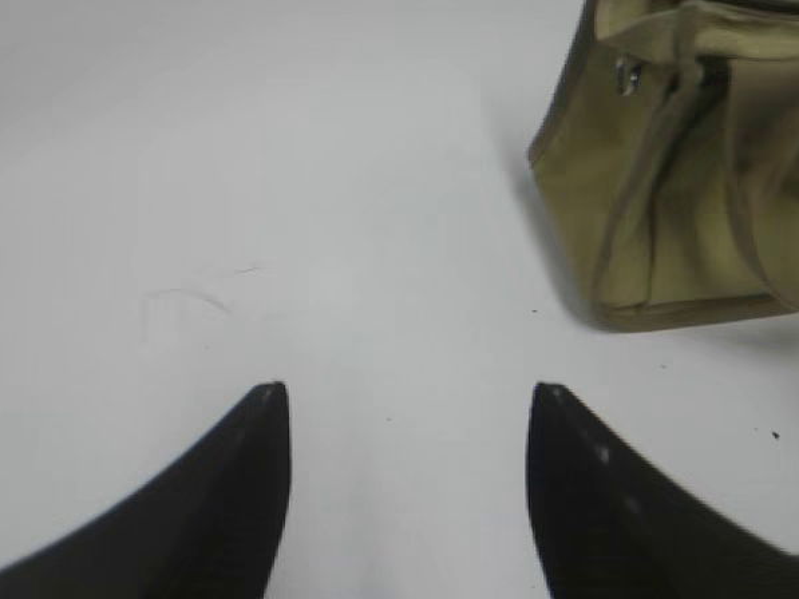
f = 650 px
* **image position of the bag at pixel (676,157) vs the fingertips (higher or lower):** higher
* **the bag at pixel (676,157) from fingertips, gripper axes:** right 14 cm, up 0 cm and forward 23 cm
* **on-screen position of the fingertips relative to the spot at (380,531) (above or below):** above
